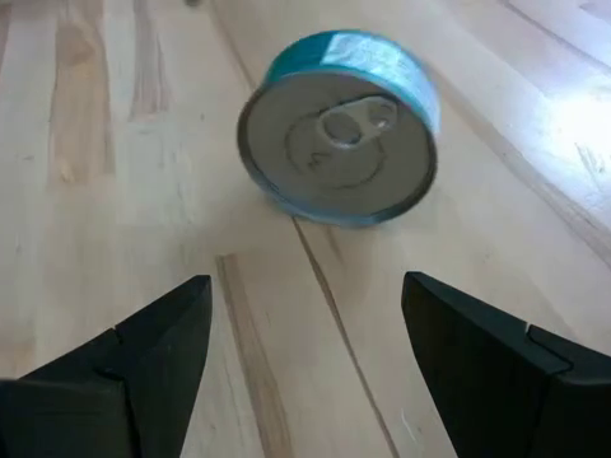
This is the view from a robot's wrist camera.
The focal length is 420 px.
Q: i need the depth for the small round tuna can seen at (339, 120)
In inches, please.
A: 6.3 in
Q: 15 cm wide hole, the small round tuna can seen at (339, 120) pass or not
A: Yes
